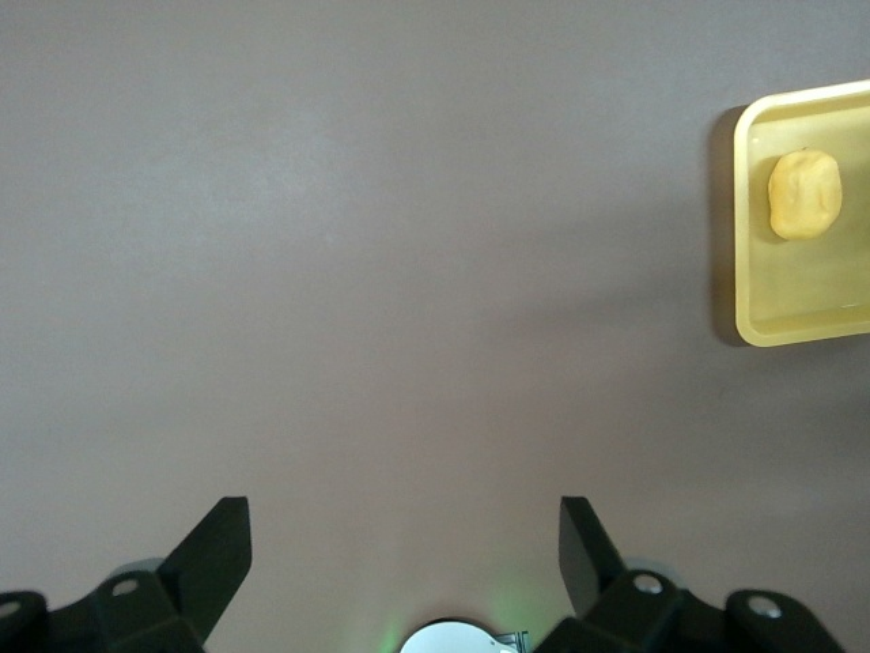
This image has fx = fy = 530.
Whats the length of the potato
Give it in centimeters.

9.0cm

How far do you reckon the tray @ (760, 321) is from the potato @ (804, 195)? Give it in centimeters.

14.2cm

